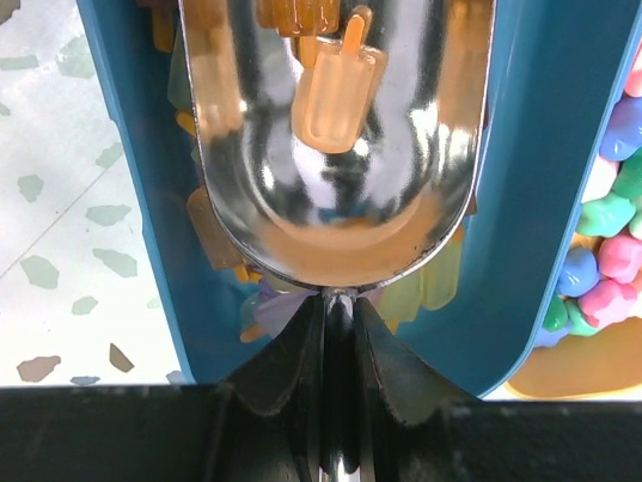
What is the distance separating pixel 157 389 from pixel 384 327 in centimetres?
8.3

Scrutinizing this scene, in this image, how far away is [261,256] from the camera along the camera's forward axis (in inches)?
4.40

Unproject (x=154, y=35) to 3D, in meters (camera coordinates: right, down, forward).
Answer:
(-0.039, -0.049, 0.113)

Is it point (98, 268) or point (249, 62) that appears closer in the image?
point (249, 62)

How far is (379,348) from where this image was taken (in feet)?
0.316

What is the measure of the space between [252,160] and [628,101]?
0.401ft

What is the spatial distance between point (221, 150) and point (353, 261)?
0.132ft

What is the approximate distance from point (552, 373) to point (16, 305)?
0.222 m

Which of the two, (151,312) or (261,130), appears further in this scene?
(151,312)

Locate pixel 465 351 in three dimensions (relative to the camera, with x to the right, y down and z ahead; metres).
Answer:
(0.049, 0.038, 0.158)

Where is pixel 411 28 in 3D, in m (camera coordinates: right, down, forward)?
(0.020, -0.047, 0.103)

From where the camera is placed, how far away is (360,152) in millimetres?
113

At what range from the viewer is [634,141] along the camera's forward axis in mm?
148

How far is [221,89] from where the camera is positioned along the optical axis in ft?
0.352

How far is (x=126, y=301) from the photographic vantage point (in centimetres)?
18.6

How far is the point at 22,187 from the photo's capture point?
15.4 cm

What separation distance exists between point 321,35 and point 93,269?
0.123 meters

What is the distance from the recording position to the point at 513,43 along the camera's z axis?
12.6 centimetres

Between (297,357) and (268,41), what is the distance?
0.069m

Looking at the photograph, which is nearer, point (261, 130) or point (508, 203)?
point (261, 130)

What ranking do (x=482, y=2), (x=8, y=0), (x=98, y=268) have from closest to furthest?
1. (x=482, y=2)
2. (x=8, y=0)
3. (x=98, y=268)

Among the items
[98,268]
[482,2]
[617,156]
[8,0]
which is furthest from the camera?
[98,268]

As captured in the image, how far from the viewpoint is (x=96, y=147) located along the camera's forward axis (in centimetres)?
15.0
